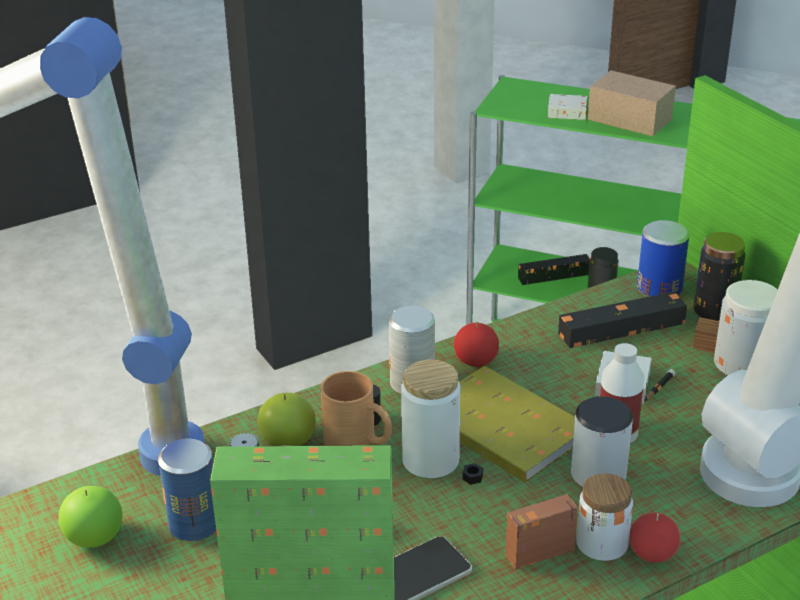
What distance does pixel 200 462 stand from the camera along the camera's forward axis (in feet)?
5.228

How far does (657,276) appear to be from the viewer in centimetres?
207.2

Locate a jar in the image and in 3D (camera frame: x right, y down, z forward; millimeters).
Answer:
(742, 323), at (493, 34, 1859)

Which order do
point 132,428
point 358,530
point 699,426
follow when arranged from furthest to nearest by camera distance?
1. point 132,428
2. point 699,426
3. point 358,530

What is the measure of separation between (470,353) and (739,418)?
42.7 cm

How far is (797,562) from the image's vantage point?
85.48 inches

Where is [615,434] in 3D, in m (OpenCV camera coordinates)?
(0.277, 0.173, 1.659)

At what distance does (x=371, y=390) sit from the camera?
1750 millimetres

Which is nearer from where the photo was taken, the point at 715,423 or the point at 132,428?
the point at 715,423

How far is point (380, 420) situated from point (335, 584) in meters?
0.472

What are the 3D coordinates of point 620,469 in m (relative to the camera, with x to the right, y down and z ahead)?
(0.290, 0.223, 1.701)

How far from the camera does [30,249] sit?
4.019m

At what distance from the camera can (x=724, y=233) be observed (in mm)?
2013

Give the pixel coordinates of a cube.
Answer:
(706, 335)

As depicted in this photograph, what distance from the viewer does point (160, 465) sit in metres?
1.596

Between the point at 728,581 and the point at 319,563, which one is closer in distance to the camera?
the point at 319,563

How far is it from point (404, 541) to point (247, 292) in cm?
222.5

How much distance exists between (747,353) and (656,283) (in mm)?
242

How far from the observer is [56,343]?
359.7 centimetres
